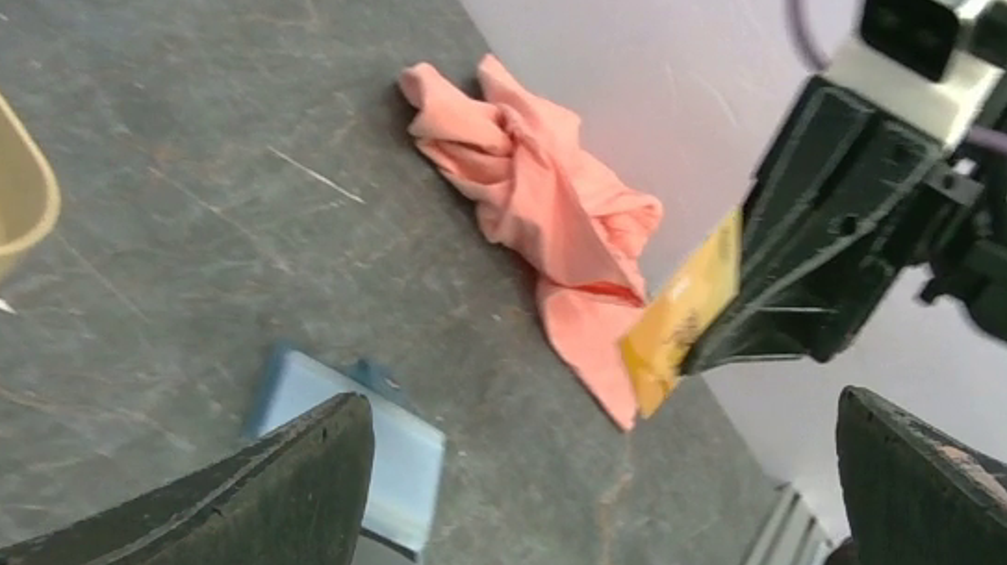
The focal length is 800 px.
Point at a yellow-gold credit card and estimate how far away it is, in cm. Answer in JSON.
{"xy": [694, 297], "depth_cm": 27.3}
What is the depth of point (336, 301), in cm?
45.5
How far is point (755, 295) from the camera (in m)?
0.29
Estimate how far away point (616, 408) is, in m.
0.63
